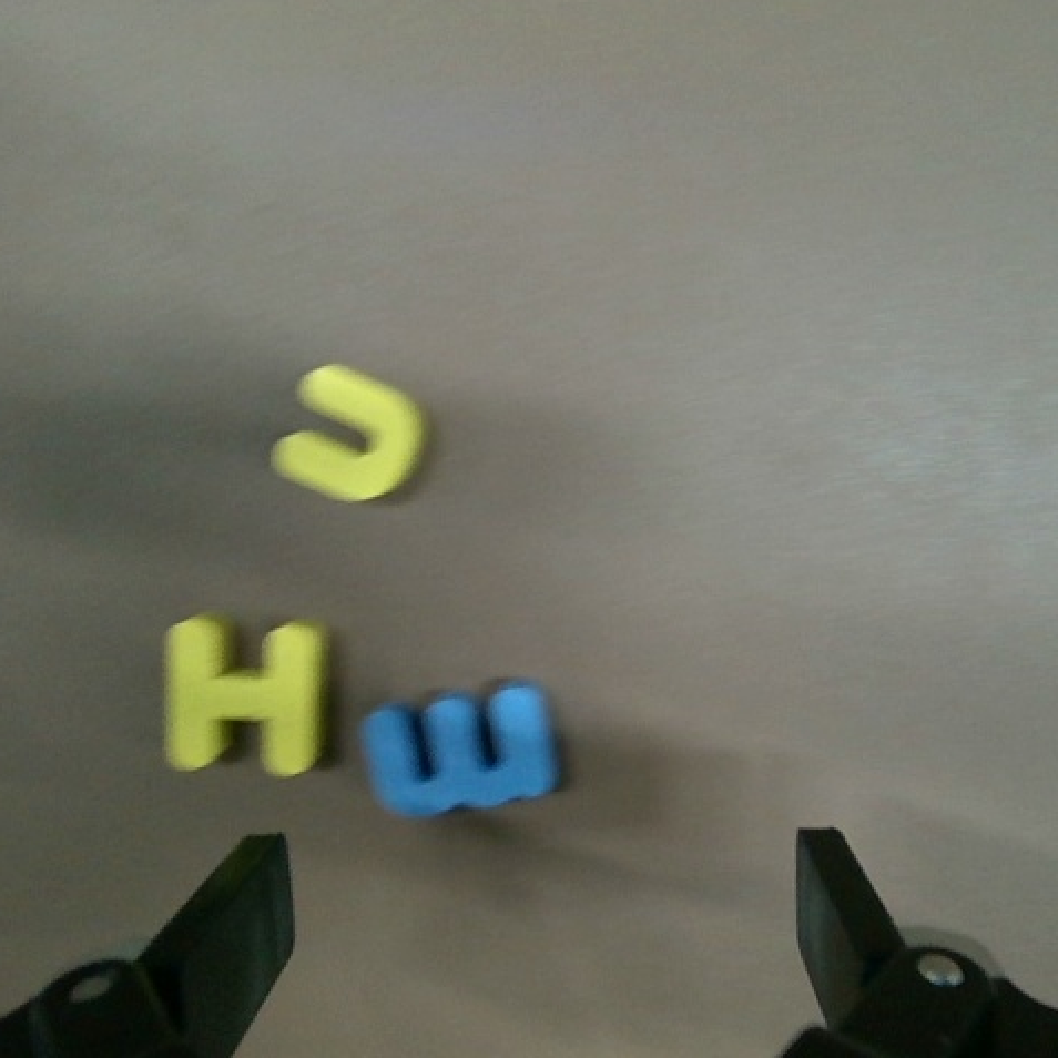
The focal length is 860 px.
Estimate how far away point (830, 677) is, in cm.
18.3
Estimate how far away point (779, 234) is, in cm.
17.5
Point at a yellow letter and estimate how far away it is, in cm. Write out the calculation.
Pixel: (209, 693)
Edge pixels: (167, 692), (320, 698)
Size in the image = √((320 - 167)² + (698 - 692)²) = 153 px
True size ≈ 3.2 cm
Distance from the camera = focal length · true size / size in the image = 860 · 3.2 / 153 = 18.0 cm
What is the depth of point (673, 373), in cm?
17.7
